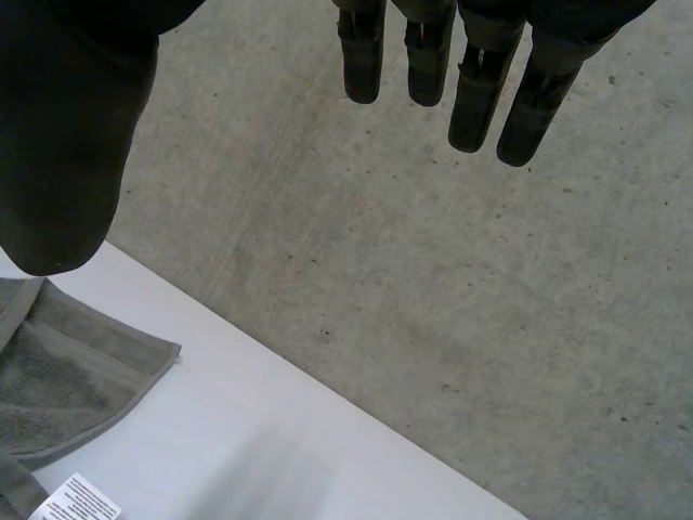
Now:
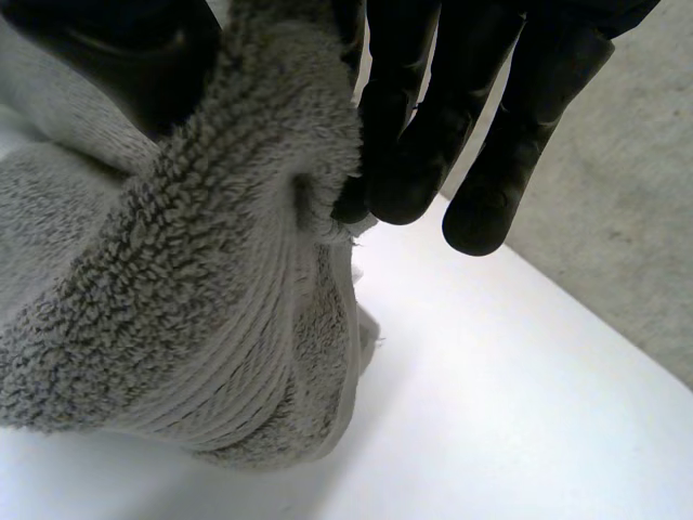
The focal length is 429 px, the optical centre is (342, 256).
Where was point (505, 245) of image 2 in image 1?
[354, 406]
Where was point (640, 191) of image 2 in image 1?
[457, 348]
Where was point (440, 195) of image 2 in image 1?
[287, 363]
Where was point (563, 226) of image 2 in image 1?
[402, 383]
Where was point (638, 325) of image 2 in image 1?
[480, 467]
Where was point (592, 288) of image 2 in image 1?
[437, 438]
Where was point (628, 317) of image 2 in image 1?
[471, 461]
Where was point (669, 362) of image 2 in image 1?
[511, 497]
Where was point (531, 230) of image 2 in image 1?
[375, 389]
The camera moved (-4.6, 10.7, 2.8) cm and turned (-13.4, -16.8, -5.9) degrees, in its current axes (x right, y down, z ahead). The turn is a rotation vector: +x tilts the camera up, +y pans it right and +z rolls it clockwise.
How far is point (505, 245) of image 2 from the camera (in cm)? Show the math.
Match in image 1: (354, 406)
Lens distortion: small
Corrected for the turn = (354, 406) rotated by (13.4, 16.8, 5.9) degrees = (470, 311)
Parallax in y = 311 - 245 = 66 px
Pixels from centre = 311 - 256 = 55 px
Depth = (focal length · move down - pixels from centre · move ahead) / parallax = (429 · 10.7 - 55 · 2.8) / 66 = (4590.3 - 154) / 66 = 4436.3 / 66 = 67.2 cm
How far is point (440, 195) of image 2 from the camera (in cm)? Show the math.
Match in image 1: (287, 363)
Lens distortion: small
Corrected for the turn = (287, 363) rotated by (13.4, 16.8, 5.9) degrees = (408, 261)
Parallax in y = 261 - 195 = 66 px
Pixels from centre = 261 - 256 = 5 px
Depth = (focal length · move down - pixels from centre · move ahead) / parallax = (429 · 10.7 - 5 · 2.8) / 66 = (4590.3 - 14) / 66 = 4576.3 / 66 = 69.3 cm
